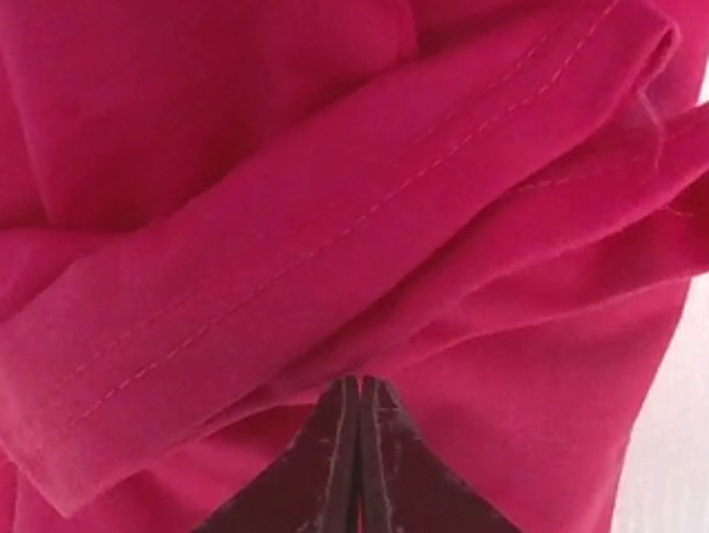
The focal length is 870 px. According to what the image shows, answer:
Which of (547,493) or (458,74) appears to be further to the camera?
(547,493)

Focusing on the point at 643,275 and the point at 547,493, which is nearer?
the point at 643,275

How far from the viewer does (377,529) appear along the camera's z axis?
8.5 centimetres

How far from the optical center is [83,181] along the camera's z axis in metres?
0.165

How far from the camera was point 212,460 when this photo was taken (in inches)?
6.75

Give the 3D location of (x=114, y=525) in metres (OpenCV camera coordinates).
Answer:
(-0.053, 0.057, 0.190)

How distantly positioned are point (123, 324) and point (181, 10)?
0.180ft

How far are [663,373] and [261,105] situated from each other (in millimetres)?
116

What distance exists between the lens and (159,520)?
18.8 centimetres

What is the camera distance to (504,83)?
0.476 ft

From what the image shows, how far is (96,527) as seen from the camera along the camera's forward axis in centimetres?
19.1

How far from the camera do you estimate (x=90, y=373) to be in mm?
149

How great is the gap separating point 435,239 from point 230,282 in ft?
0.113

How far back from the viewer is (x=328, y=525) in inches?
3.30

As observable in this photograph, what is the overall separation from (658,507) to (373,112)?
0.137 meters

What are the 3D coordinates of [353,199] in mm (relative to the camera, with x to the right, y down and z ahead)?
(0, -11, 143)

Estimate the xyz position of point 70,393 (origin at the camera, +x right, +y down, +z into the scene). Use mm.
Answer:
(-49, 22, 150)

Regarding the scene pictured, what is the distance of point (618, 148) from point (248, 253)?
0.062 meters

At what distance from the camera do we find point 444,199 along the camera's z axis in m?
0.140

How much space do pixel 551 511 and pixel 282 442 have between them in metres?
0.057
